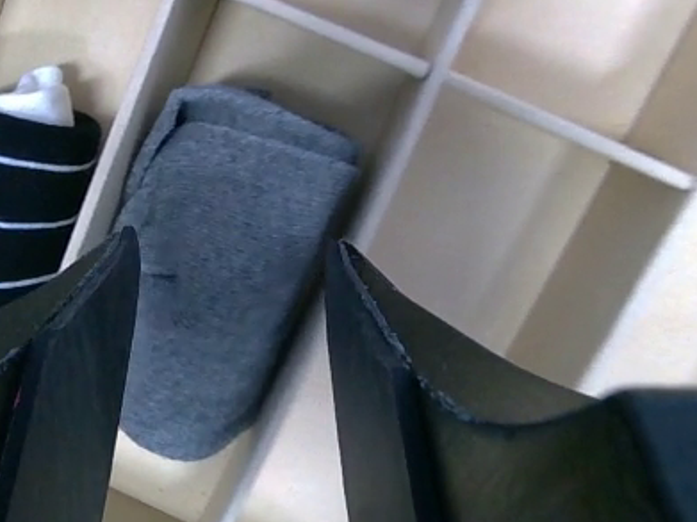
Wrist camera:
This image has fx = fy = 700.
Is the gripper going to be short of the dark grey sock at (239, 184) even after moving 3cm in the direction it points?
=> No
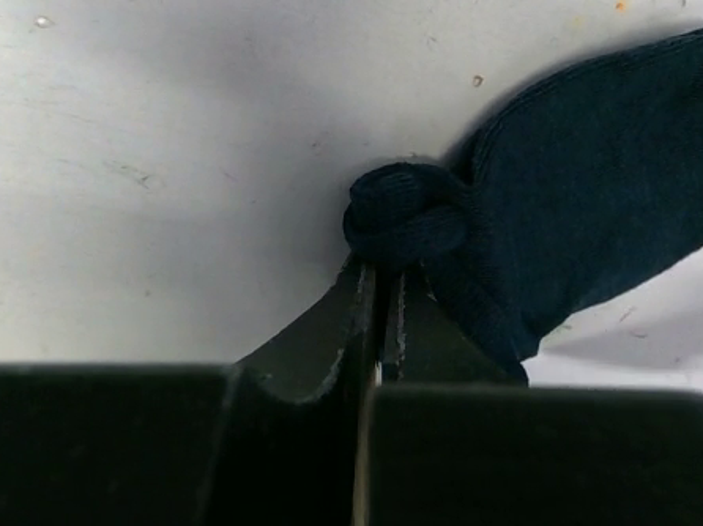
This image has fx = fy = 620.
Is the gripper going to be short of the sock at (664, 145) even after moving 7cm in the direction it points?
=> No
